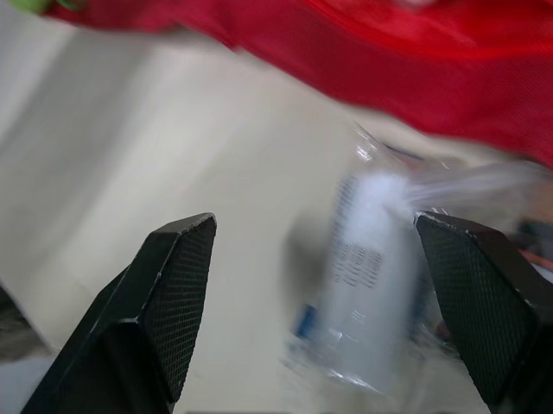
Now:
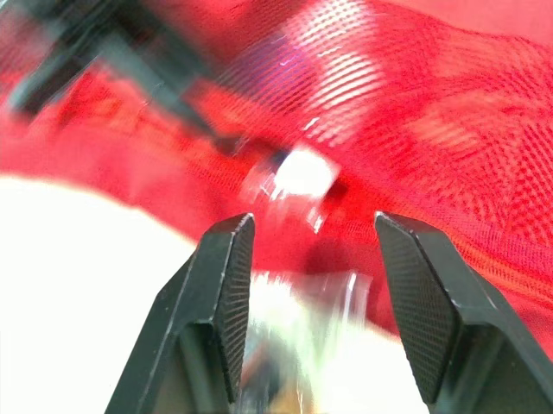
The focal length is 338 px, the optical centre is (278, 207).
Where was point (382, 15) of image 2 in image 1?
out of view
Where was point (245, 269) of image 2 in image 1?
on the gripper
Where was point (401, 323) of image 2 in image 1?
on the gripper
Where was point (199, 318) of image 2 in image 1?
on the gripper
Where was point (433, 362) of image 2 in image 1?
on the gripper
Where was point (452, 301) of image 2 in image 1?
on the gripper
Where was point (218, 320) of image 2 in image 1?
on the gripper
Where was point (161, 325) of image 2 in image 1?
on the gripper
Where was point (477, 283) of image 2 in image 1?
on the gripper
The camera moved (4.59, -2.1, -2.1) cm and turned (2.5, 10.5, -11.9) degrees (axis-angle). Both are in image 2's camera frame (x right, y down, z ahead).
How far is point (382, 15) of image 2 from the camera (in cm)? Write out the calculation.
In image 1: out of view, so can't triangulate
Depth by eye ≈ 16.4 cm
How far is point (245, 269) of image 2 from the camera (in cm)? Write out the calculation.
In image 1: it moves with the camera, so can't triangulate
Depth by eye ≈ 8.5 cm
